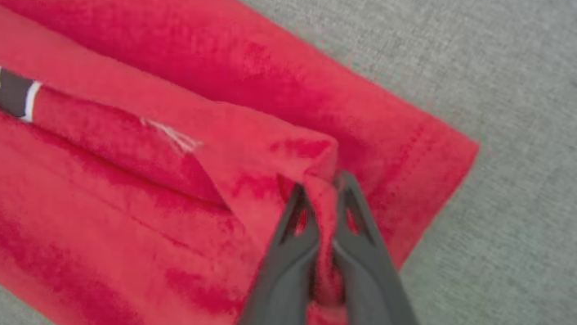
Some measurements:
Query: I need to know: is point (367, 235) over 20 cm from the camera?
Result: Nope.
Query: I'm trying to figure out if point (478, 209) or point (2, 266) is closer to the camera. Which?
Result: Point (478, 209).
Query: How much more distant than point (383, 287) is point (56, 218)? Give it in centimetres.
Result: Around 8.8 cm.
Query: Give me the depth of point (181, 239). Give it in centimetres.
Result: Around 14.6 cm.
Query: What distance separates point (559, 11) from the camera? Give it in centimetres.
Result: Around 13.0 cm.
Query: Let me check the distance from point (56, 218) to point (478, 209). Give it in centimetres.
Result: Around 15.5 cm.
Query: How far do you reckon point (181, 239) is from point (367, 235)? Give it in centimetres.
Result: Around 8.5 cm.
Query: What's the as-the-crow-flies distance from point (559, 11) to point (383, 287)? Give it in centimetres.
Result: Around 12.3 cm.
